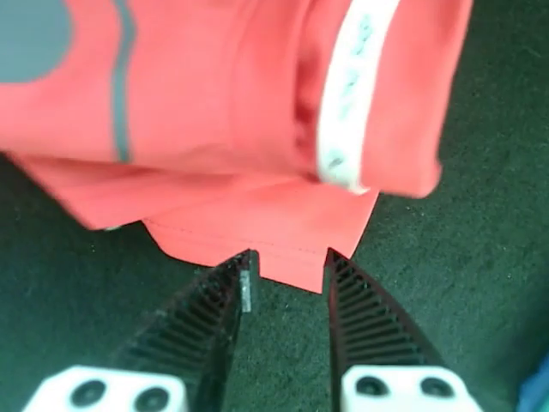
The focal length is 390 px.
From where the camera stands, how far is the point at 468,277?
182 millimetres

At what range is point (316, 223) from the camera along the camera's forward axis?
0.176 meters

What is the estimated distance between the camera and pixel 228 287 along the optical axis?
0.370 ft

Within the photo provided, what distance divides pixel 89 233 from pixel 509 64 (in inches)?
7.61

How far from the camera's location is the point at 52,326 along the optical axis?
19.1 centimetres

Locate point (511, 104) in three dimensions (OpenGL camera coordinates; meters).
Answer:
(0.099, 0.039, -0.161)

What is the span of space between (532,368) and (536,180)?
0.098m

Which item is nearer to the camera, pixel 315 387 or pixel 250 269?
pixel 250 269

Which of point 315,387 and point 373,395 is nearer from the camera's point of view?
point 373,395

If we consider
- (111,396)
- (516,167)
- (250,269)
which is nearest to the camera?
(111,396)

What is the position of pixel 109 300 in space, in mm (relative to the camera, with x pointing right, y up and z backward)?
(-77, -48, -187)

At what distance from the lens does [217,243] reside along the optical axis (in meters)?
0.179

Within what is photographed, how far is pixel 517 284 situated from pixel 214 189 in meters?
0.147

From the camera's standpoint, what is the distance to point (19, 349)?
196 millimetres

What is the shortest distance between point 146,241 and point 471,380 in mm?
175

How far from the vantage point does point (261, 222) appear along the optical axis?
178mm

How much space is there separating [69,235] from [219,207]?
70 millimetres

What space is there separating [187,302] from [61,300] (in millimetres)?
117

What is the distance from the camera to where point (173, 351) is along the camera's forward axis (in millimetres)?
88

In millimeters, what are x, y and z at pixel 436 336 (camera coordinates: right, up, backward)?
(81, -67, -191)

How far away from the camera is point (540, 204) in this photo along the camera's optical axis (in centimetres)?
17.2

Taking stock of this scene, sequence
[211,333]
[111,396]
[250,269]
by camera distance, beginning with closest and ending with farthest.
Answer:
[111,396] → [211,333] → [250,269]

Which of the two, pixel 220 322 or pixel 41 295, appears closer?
pixel 220 322
